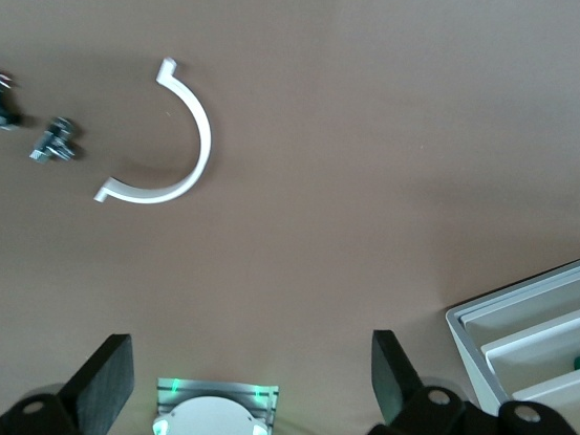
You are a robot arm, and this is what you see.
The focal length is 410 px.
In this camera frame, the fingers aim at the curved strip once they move up.
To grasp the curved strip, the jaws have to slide left.
